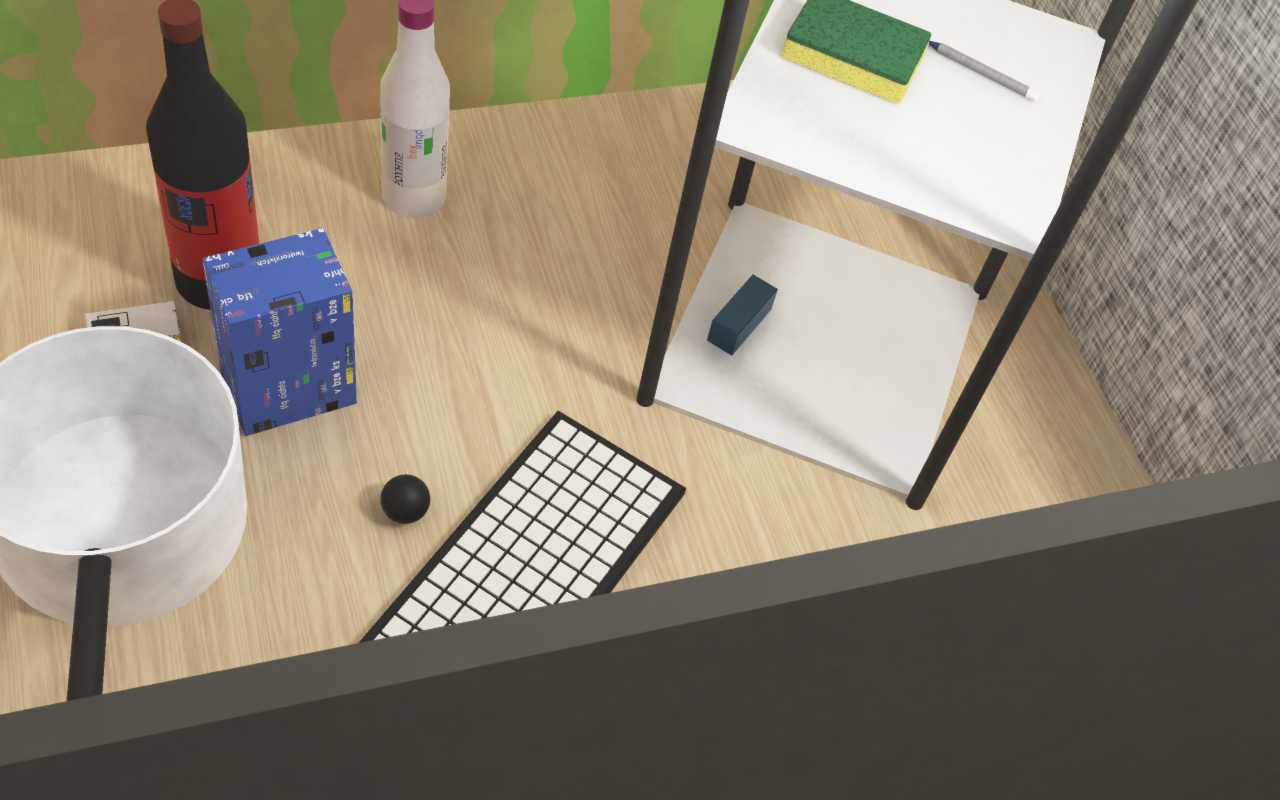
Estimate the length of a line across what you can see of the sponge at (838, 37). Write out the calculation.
Actual size ≈ 9.6 cm
Edge pixels: (795, 20), (916, 69)
Size in pixels = √((916 - 795)² + (69 - 20)²) = 131 px
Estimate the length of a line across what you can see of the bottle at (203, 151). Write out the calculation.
Actual size ≈ 7.4 cm
Edge pixels: (152, 161), (247, 144)
Size in pixels = √((247 - 152)² + (161 - 144)²) = 97 px
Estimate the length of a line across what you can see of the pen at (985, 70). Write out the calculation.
Actual size ≈ 9.2 cm
Edge pixels: (929, 42), (1038, 97)
Size in pixels = √((1038 - 929)² + (97 - 42)²) = 122 px
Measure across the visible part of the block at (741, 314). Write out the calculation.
Actual size ≈ 7.6 cm
Edge pixels: (715, 345), (768, 283)
Size in pixels = √((768 - 715)² + (345 - 283)²) = 82 px
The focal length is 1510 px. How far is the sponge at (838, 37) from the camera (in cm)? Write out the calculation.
Depth = focal length × actual size / size in pixels = 1510 × 9.6 / 131 = 110.7 cm
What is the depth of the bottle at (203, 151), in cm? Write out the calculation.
Depth = focal length × actual size / size in pixels = 1510 × 7.4 / 97 = 115.2 cm
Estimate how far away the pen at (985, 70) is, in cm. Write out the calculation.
Depth = focal length × actual size / size in pixels = 1510 × 9.2 / 122 = 113.9 cm
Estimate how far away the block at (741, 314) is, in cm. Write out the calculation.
Depth = focal length × actual size / size in pixels = 1510 × 7.6 / 82 = 140.0 cm
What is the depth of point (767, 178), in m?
1.498
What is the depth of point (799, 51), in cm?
110.5
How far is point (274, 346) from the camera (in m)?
1.169
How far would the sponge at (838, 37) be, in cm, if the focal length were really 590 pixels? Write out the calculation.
Depth = focal length × actual size / size in pixels = 590 × 9.6 / 131 = 43.2 cm
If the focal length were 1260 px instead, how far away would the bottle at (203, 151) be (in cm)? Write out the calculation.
Depth = focal length × actual size / size in pixels = 1260 × 7.4 / 97 = 96.1 cm
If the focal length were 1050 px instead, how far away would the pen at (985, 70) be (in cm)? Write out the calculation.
Depth = focal length × actual size / size in pixels = 1050 × 9.2 / 122 = 79.2 cm
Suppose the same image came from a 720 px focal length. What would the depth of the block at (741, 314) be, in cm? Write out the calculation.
Depth = focal length × actual size / size in pixels = 720 × 7.6 / 82 = 66.7 cm
